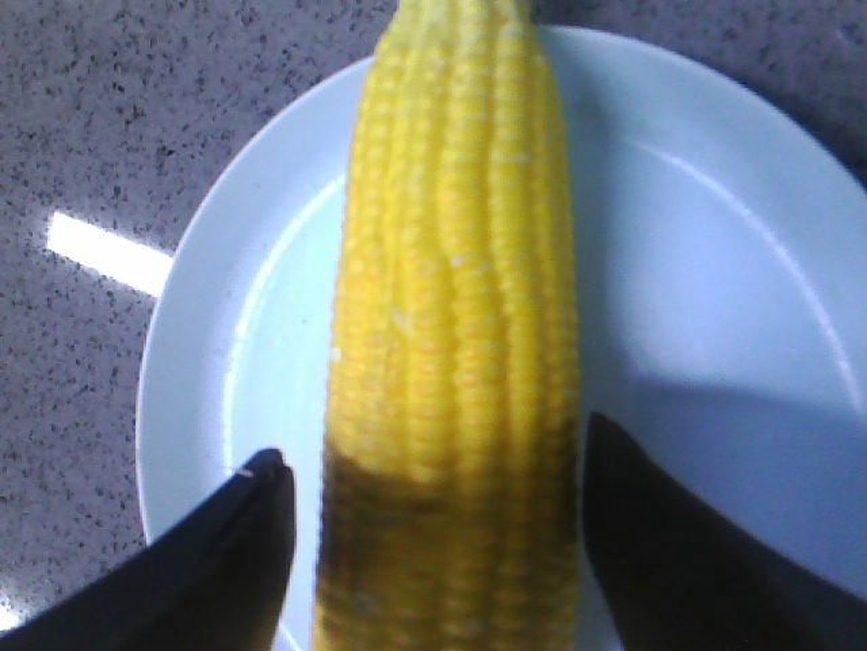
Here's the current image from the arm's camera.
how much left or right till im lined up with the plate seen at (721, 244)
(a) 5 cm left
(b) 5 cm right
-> (b)
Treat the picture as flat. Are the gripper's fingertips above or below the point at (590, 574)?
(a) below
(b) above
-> (b)
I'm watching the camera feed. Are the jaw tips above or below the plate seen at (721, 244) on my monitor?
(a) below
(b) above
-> (a)
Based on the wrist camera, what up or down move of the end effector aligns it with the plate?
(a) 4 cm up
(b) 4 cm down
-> (a)
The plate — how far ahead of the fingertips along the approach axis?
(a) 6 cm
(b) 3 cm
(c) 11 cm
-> (b)
